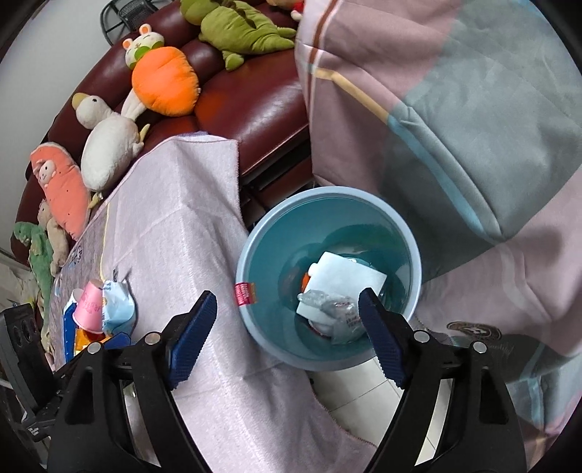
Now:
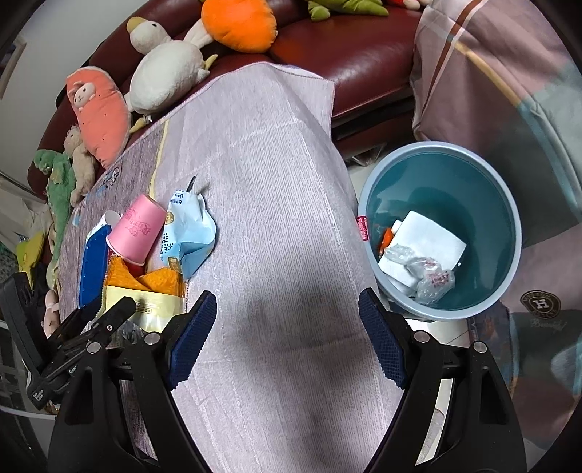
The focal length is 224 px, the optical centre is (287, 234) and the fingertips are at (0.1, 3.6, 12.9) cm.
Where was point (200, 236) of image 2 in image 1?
[125, 313]
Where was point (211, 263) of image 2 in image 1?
[136, 331]
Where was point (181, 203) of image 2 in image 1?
[110, 289]
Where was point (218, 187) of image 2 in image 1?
[135, 272]
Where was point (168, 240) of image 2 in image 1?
[105, 318]
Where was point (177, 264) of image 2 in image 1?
[111, 335]
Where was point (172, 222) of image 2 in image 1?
[107, 304]
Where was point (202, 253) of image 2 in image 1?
[127, 326]
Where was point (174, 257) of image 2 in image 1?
[108, 330]
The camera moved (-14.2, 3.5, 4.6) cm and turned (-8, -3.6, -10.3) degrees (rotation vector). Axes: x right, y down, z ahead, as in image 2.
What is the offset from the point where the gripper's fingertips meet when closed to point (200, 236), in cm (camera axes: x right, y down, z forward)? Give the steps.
In image 1: (125, 313)
Lens distortion: too large to triangulate
Depth by eye ≈ 22.6 cm
Right of the camera ≈ -9.2 cm
Down from the camera ≈ 0.3 cm
Offset = (right, down, depth) - fingertips = (-9.2, 0.3, 22.6) - (0.1, 3.6, 12.9) = (-9.3, -3.3, 9.7) cm
Is that point where the fingertips would close? no
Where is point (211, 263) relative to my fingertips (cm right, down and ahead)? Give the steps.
In image 1: (136, 331)
Lens distortion: too large to triangulate
Depth by eye ≈ 23.6 cm
Right of the camera ≈ -8.4 cm
Down from the camera ≈ 3.3 cm
Offset = (right, down, depth) - fingertips = (-8.4, 3.3, 23.6) - (0.1, 3.6, 12.9) = (-8.5, -0.3, 10.7) cm
Is that point where the fingertips would close? no
